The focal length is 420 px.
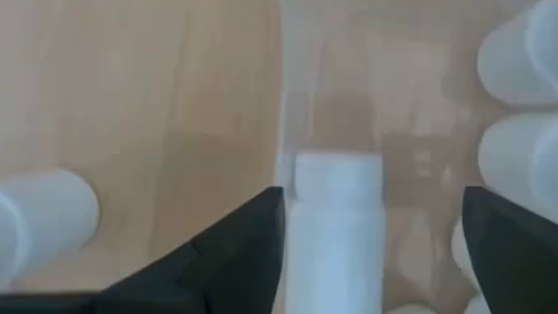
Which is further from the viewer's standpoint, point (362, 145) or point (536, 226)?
point (362, 145)

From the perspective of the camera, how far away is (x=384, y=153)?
0.191 meters

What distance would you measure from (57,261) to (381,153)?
16.3cm

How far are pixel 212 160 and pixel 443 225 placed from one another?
0.113m

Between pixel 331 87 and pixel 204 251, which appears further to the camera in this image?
pixel 331 87

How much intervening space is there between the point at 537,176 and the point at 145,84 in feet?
0.556

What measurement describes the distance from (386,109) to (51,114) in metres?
0.157

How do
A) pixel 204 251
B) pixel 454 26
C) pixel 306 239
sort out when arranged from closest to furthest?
pixel 204 251
pixel 306 239
pixel 454 26

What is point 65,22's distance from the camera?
0.667 feet

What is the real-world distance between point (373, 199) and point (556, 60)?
0.077 m

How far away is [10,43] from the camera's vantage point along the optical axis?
20.7cm

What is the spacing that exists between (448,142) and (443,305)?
0.078m

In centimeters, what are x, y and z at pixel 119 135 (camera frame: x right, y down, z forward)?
(-7.4, -1.1, 20.5)

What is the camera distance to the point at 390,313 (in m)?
0.196

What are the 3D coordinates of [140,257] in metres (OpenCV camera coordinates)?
(-0.065, 0.048, 0.209)

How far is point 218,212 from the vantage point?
0.666ft

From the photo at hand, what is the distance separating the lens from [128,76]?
0.202 metres

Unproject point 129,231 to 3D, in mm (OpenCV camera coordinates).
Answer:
(-70, 35, 209)

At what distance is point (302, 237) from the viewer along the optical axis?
0.159 m

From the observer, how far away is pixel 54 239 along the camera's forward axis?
0.179 metres

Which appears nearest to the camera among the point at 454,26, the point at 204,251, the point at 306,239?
the point at 204,251

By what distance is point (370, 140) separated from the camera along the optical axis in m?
0.192
